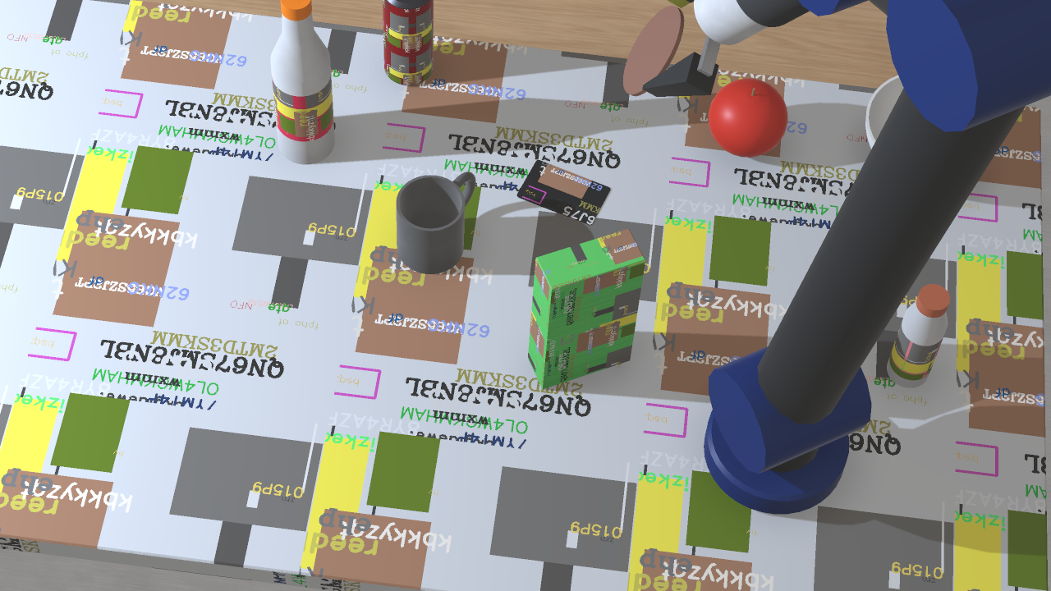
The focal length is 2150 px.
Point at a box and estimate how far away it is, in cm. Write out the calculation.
Pixel: (585, 308)
Opposite edges: (530, 326), (639, 291)
Span in the image = sqrt((639 - 530)^2 + (326 - 291)^2) = 114 px
Physical span: about 11.1 cm
Distance = focal length * physical span / span in the image = 2150 * 11.1 / 114 = 209.3 cm
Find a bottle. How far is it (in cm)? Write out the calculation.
Pixel: (302, 87)
Opposite edges: (272, 83), (330, 79)
Span in the image = sqrt((330 - 272)^2 + (83 - 79)^2) = 58 px
Physical span: about 5.8 cm
Distance = focal length * physical span / span in the image = 2150 * 5.8 / 58 = 215.0 cm
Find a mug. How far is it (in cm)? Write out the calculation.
Pixel: (432, 222)
Opposite edges: (436, 176), (436, 273)
Span in the image = 273 - 176 = 97 px
Physical span: about 9.9 cm
Distance = focal length * physical span / span in the image = 2150 * 9.9 / 97 = 219.4 cm
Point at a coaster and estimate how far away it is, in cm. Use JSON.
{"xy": [654, 49], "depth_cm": 198.4}
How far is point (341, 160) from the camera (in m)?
2.269
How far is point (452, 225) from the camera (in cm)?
213.5
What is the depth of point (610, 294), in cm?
202.3
